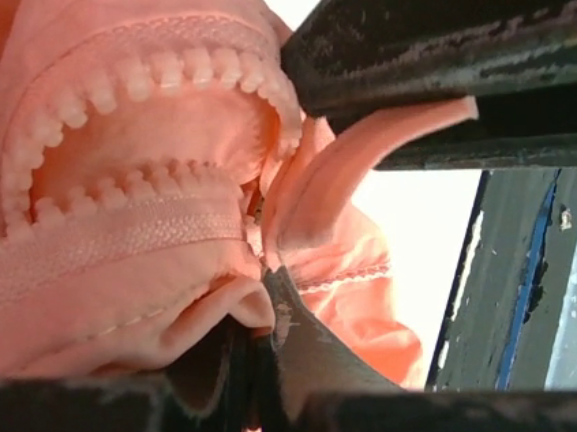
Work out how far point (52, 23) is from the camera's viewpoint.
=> About 66 millimeters
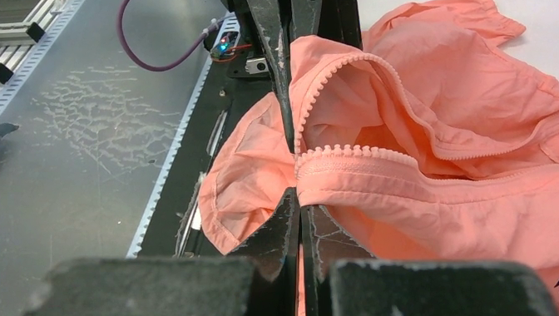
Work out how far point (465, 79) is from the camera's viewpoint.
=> About 359 millimeters
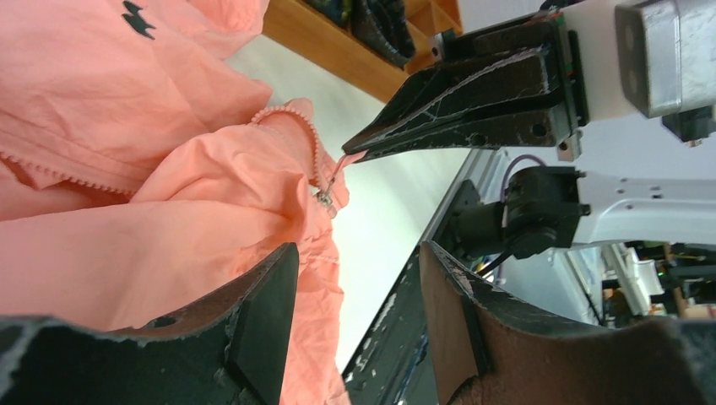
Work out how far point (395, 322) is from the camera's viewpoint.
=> About 353 millimeters
